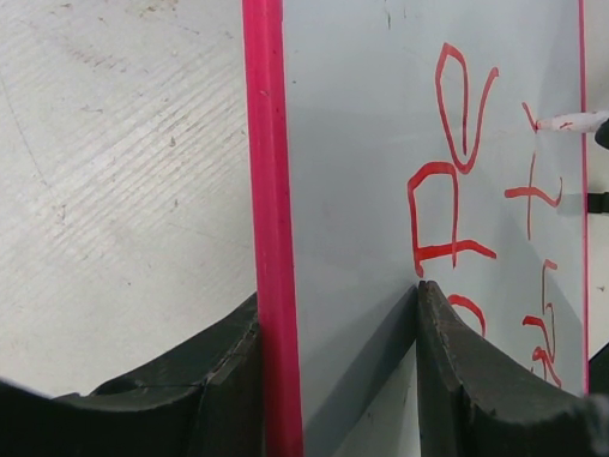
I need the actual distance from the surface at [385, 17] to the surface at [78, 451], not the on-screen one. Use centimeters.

About 11.3 centimeters, straight-line.

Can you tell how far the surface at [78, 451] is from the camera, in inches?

It's roughly 1.9 inches from the lens.

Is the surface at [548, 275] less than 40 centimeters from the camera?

yes

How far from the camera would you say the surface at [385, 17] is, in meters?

I'd say 0.126 meters.

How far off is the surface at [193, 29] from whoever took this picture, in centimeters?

That's 28.9 centimeters.

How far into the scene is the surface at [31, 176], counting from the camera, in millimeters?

Looks like 292 millimeters.

